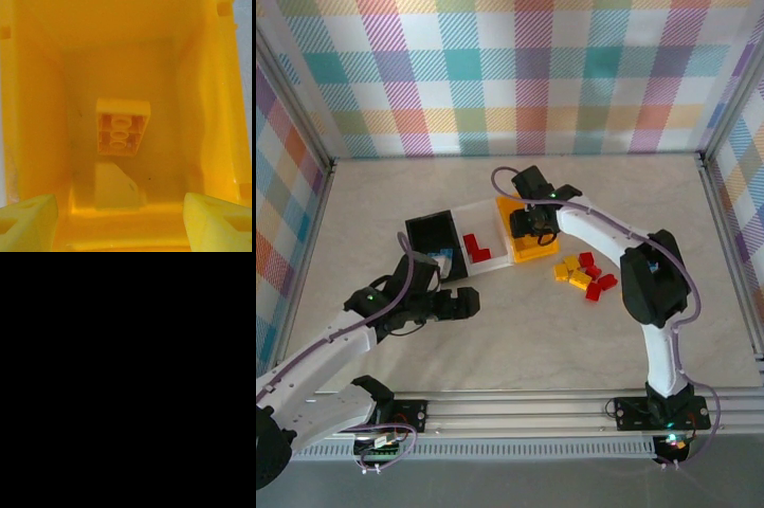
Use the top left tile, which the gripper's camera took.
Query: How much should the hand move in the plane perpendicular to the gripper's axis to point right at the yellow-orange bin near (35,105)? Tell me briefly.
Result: Correction is 2.0in to the left and 1.1in up.
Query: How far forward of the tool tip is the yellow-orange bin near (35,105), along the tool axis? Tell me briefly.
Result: 2.0in more.
